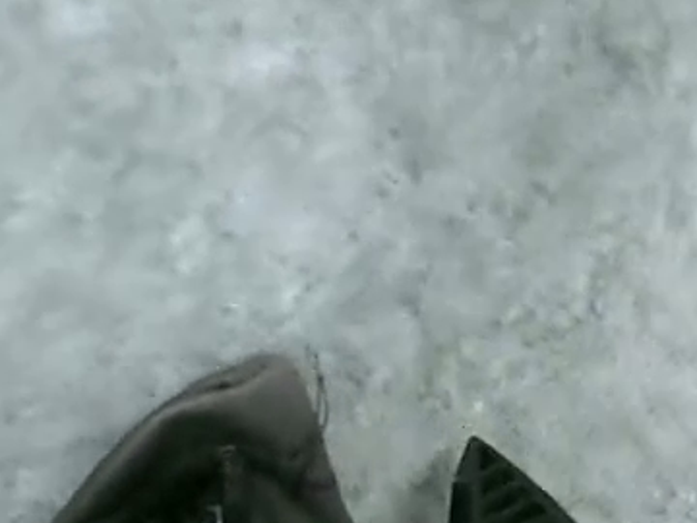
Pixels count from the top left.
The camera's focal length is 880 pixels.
The straight-line distance between the spot at pixel (597, 411) and the shirt seen at (239, 454) is 6.3 centimetres.
Along the camera's viewing axis, the spot at pixel (566, 318) is 14.0 centimetres out.
The 3D distance between the spot at pixel (291, 258) and the spot at pixel (181, 398) comes to 2.4 centimetres.
In this photo, of the shirt seen at (239, 454) and the spot at pixel (597, 411), the more distant one is the spot at pixel (597, 411).
Of the spot at pixel (181, 47) and the spot at pixel (558, 103), the more distant from the viewpoint is the spot at pixel (558, 103).
The distance between the lens and the spot at pixel (181, 398) is 11.5 centimetres.
By my estimate, the spot at pixel (535, 167) is 13.1 centimetres from the camera.
Between the spot at pixel (566, 318) and the spot at pixel (181, 47), the distance is 7.1 centimetres.
